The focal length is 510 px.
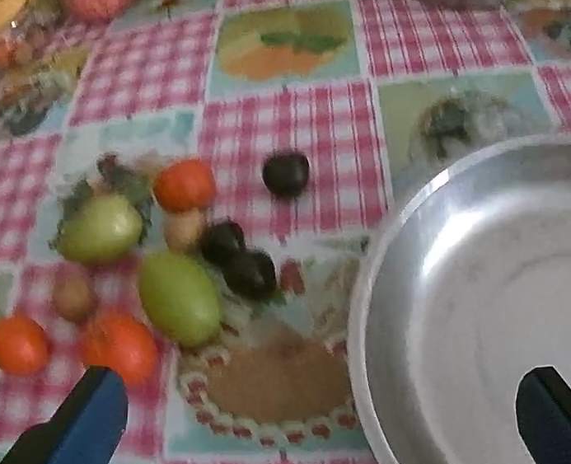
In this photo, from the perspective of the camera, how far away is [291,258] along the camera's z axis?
0.278 metres

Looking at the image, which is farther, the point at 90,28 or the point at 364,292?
the point at 90,28

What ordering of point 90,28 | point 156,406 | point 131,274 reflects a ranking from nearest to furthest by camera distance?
1. point 156,406
2. point 131,274
3. point 90,28

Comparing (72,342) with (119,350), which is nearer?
(119,350)

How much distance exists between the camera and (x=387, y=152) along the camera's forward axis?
1.002 ft

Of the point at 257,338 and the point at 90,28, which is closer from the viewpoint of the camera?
the point at 257,338

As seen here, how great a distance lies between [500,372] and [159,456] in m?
0.173

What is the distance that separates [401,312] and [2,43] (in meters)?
0.476

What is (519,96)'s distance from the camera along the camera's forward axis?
310 mm

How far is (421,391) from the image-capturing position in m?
0.222

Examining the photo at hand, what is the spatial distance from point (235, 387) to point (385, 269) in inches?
3.73

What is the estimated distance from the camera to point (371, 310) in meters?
0.221

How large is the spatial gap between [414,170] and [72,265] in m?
0.224

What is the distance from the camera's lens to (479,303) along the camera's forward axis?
0.792ft

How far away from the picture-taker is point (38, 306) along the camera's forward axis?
11.66 inches

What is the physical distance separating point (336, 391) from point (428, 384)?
0.044 m

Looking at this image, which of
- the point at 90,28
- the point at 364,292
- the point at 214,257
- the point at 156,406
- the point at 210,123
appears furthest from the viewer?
the point at 90,28

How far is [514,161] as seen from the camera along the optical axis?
0.832ft

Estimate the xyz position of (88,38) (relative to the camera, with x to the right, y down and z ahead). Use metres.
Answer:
(-0.206, -0.199, 0.468)

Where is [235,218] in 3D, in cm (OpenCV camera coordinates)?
(-3.0, -0.8, 30.1)

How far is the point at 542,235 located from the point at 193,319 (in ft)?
0.626

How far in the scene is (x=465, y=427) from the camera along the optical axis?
0.687 ft

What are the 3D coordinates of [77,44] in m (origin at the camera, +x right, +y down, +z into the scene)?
(-0.218, -0.193, 0.466)
